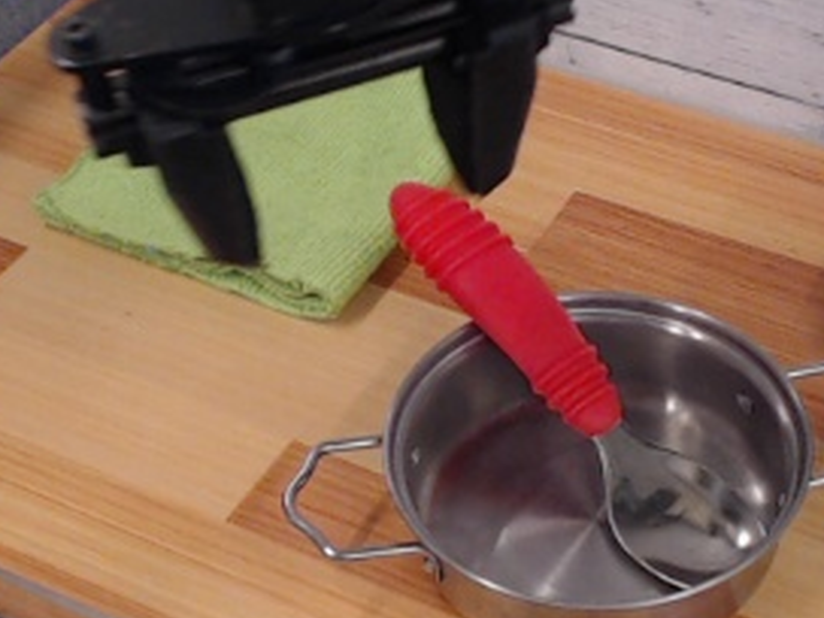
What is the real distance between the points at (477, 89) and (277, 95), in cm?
3.9
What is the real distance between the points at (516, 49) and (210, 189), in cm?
6.6
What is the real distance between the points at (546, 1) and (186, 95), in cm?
7.4
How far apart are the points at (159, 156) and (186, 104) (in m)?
0.012
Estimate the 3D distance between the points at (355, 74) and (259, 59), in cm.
2.0
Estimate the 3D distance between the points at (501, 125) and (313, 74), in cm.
4.2
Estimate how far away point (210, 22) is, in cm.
33.9
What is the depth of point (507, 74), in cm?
36.6
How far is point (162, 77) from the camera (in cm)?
34.6
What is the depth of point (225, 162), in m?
0.358
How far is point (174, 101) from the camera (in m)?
0.348
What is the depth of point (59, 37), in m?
0.337
